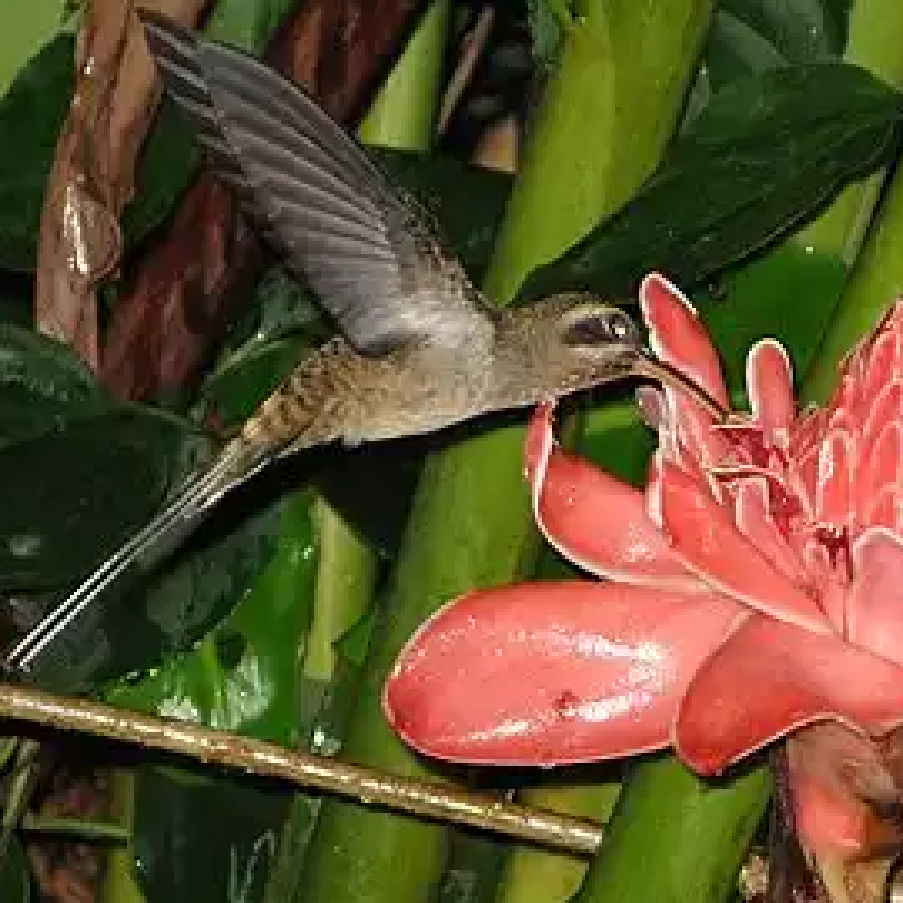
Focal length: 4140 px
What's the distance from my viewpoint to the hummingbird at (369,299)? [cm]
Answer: 72.7cm
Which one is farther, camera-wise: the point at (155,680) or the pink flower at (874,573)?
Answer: the point at (155,680)
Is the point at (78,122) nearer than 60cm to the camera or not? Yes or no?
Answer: no
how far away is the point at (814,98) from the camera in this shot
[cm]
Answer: 67.4cm
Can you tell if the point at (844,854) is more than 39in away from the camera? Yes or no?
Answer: no
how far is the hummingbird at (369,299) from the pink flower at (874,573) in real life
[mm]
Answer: 207mm
